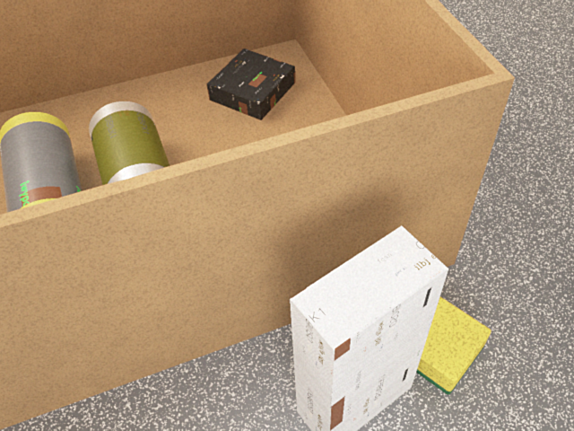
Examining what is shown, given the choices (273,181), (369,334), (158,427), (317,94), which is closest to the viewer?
(369,334)

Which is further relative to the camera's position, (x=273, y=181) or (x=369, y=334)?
(x=273, y=181)

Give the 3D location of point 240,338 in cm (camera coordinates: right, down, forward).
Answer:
(-4.0, 10.6, 51.6)

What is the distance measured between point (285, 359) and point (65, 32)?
1.447ft

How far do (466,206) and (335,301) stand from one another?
20.4 cm

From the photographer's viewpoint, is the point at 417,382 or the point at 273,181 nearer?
the point at 273,181

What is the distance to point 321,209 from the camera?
421mm

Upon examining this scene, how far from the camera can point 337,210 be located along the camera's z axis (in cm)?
42.9

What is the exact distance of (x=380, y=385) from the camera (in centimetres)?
42.6

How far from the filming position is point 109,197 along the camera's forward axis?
0.339 meters

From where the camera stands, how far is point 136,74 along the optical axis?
744 mm

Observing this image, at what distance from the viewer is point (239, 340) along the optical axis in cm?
51.9

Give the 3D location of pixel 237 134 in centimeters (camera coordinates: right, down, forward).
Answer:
(-5.7, -9.2, 68.1)

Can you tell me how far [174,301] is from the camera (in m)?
0.438

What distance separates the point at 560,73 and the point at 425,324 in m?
0.489

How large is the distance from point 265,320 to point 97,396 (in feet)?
0.493

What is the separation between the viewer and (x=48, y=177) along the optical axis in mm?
558

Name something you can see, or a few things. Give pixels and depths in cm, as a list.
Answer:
- box (251, 83): 69.5 cm
